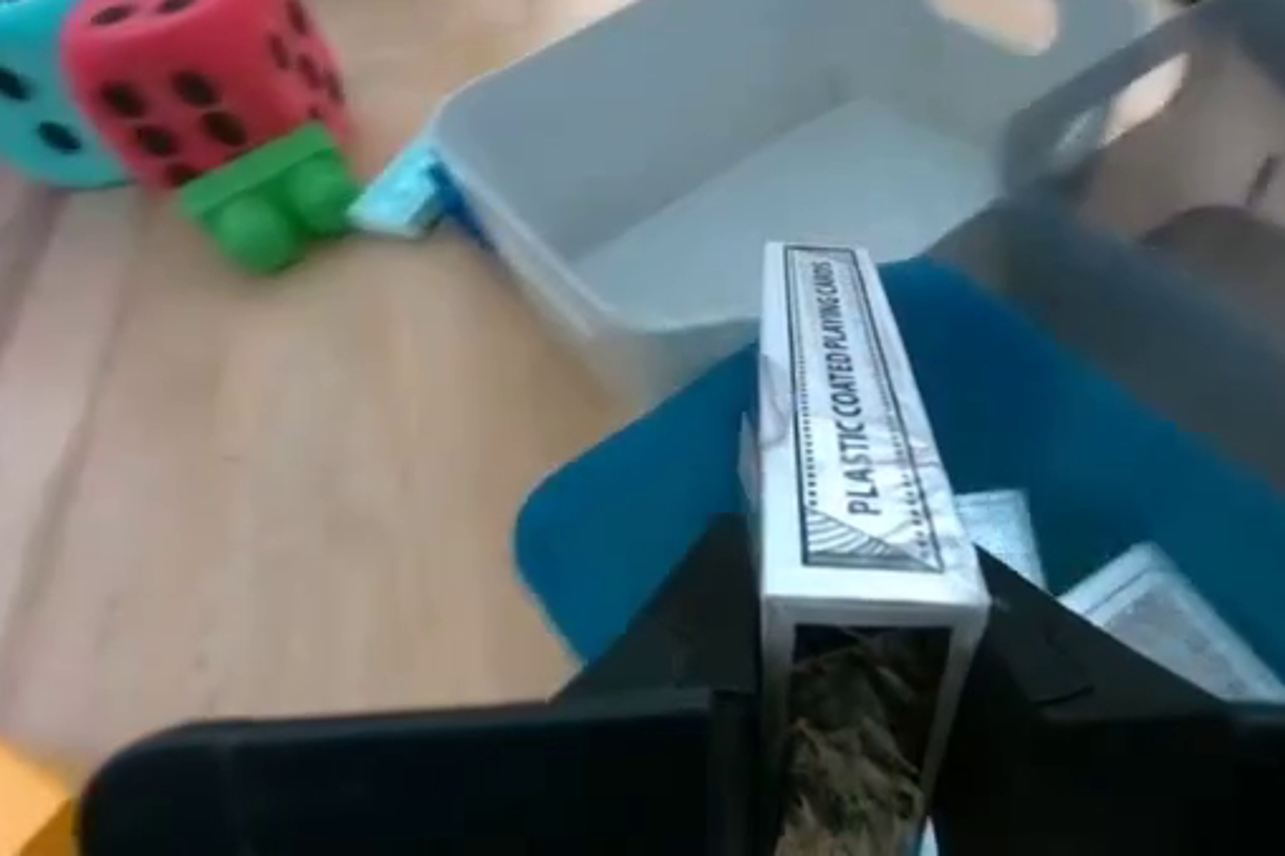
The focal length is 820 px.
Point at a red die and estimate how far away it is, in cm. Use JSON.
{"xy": [200, 69], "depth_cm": 32.0}
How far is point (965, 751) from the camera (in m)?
0.070
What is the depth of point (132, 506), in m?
0.275
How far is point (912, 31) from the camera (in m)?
0.320
